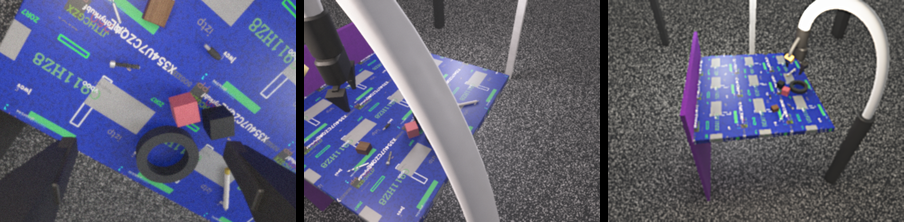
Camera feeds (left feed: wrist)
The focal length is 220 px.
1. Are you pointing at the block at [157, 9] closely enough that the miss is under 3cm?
No.
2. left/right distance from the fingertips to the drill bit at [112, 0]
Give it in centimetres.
Roughly 3.6cm left for the drill bit at [112, 0].
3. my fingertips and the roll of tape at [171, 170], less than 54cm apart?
Yes.
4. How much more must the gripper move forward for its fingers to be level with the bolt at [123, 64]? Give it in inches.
Still 9.5in.
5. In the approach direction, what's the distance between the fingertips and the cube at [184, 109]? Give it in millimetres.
Something like 217mm.
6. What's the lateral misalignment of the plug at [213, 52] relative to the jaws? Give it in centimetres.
Should be 11.4cm right.
